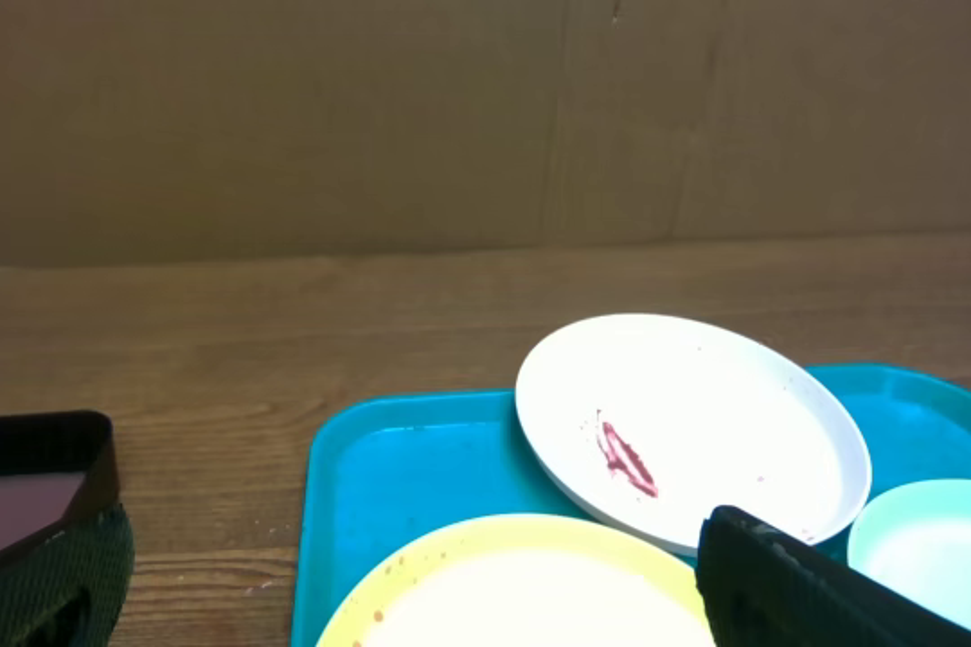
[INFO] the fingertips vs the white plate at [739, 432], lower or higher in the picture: lower
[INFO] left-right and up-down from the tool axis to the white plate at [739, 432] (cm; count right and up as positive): (19, -13)
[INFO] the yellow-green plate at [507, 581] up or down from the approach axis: down
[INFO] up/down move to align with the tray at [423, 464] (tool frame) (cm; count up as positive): -15
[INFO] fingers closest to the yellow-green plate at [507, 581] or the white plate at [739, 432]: yellow-green plate
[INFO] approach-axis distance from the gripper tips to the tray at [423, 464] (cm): 20
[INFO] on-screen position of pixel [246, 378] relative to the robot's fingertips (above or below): above
